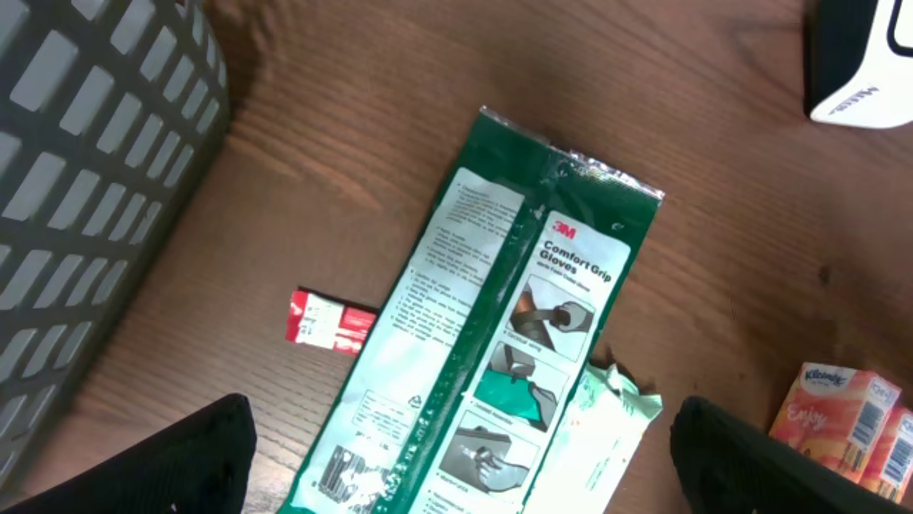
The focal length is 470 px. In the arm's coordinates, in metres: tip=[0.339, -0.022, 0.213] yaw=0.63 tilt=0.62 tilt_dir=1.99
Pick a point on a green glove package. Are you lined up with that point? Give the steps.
Green glove package: at (432, 444)
Where the gripper would land, going straight down: (410, 359)
Offset right in the image ~ 0.014 m
Offset up in the image ~ -0.051 m
Image right, in the arm's axes = (cos(yaw), sin(yaw)) = (cos(0.63), sin(0.63)) = (0.808, 0.589)
Image up, in the arm's axes = (-sin(yaw), cos(yaw)) = (-0.589, 0.808)
Move = offset right * image right + offset up * image up = 0.014 * (0.808, 0.589) + (-0.051) * (-0.589, 0.808) = (0.041, -0.033) m
Goal = tip + move = (0.339, -0.022) + (0.041, -0.033) = (0.380, -0.055) m
Distance to move = sqrt(0.041**2 + (-0.033)**2) = 0.053 m
Lined up (within 0.02 m)? 0.053 >= 0.02, so no
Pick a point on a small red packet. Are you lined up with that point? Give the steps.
Small red packet: at (331, 323)
Where the gripper would land, going straight down: (410, 359)
Offset right in the image ~ -0.051 m
Offset up in the image ~ 0.021 m
Image right, in the arm's axes = (cos(yaw), sin(yaw)) = (cos(0.63), sin(0.63)) = (0.808, 0.589)
Image up, in the arm's axes = (-sin(yaw), cos(yaw)) = (-0.589, 0.808)
Move = offset right * image right + offset up * image up = -0.051 * (0.808, 0.589) + 0.021 * (-0.589, 0.808) = (-0.054, -0.013) m
Goal = tip + move = (0.339, -0.022) + (-0.054, -0.013) = (0.285, -0.035) m
Distance to move = sqrt((-0.054)**2 + (-0.013)**2) = 0.056 m
Lined up (within 0.02 m)? 0.056 >= 0.02, so no
